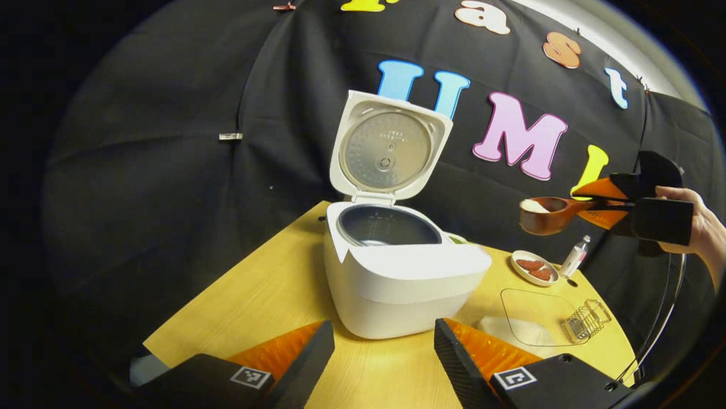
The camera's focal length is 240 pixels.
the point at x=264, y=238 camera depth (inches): 38.8
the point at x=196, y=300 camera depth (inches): 12.2
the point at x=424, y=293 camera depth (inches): 10.7
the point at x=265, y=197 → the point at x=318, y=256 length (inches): 20.7
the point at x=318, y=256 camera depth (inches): 21.3
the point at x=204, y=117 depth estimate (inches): 24.1
